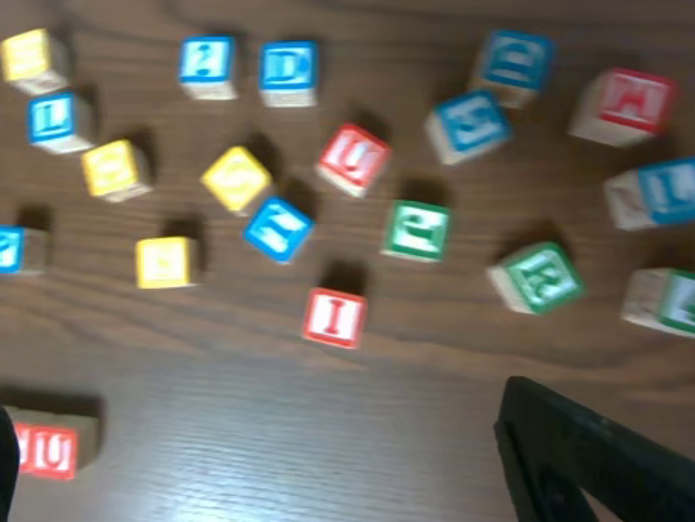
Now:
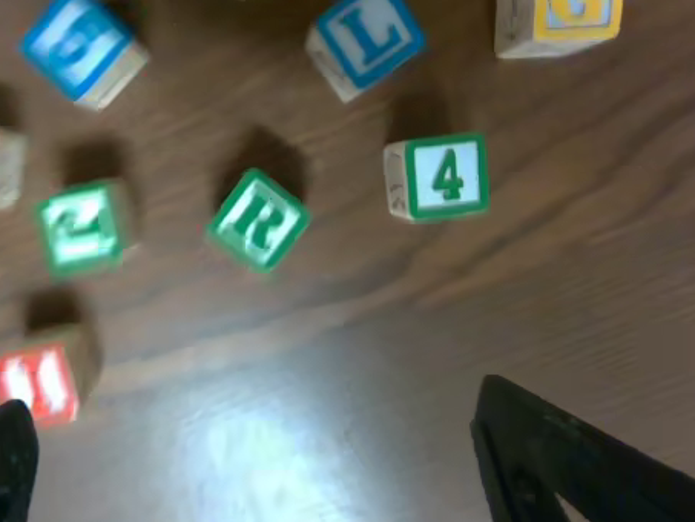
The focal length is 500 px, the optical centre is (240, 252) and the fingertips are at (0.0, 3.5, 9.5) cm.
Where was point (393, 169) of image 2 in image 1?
[645, 285]
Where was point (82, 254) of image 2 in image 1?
[413, 245]
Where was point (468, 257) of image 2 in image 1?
[677, 377]
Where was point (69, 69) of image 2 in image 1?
[458, 133]
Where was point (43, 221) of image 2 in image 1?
[397, 213]
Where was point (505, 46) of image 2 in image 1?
out of view
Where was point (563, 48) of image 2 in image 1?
out of view
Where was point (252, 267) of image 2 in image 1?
[520, 304]
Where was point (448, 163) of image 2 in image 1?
out of view
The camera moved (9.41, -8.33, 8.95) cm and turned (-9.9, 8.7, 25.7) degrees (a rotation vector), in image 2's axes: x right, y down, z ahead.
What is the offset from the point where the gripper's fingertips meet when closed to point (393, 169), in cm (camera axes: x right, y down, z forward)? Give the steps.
Same point in image 1: (645, 285)
Lens distortion: small
Without the rotation = (645, 285) rotated by (9.9, -8.7, -25.7) degrees = (503, 51)
Shift in y = 51 − 169 = -118 px
Pixels from centre = 51 − 252 = -201 px
Depth = (focal length × move down − pixels from centre × move ahead) / shift = (500 × (-8.33) − (-201) × 8.95) / (-118) = (-4165 − (-1798.95)) / (-118) = -2366.05 / (-118) = 20.1 cm
Right of the camera = (x − centre x) × depth / focal length = (393 − 240) × 20.1 / 500 = 6.2 cm
Down from the camera = (y − centre y) × depth / focal length = (169 − 252) × 20.1 / 500 = -3.3 cm
From the fingertips = (right, down, depth) − fingertips = (6.2, -3.3, 20.1) − (0.0, 3.5, 9.5) = (6.2, -6.8, 10.6) cm
Between the fingers? no
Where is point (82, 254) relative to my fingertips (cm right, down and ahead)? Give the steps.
Same point in image 1: (413, 245)
Lens distortion: small
Without the rotation = (413, 245) rotated by (9.9, -8.7, -25.7) degrees = (299, 104)
Shift in x = 299 − 82 = 217 px
Pixels from centre = 299 − 240 = 59 px
Depth = (focal length × move right − pixels from centre × move ahead) / shift = (500 × 9.41 − 59 × 8.95) / 217 = (4705 − 528.05) / 217 = 4176.95 / 217 = 19.2 cm
Right of the camera = (x − centre x) × depth / focal length = (82 − 240) × 19.2 / 500 = -6.1 cm
Down from the camera = (y − centre y) × depth / focal length = (254 − 252) × 19.2 / 500 = 0.1 cm
From the fingertips = (right, down, depth) − fingertips = (-6.1, 0.1, 19.2) − (0.0, 3.5, 9.5) = (-6.1, -3.4, 9.7) cm
Between the fingers? no
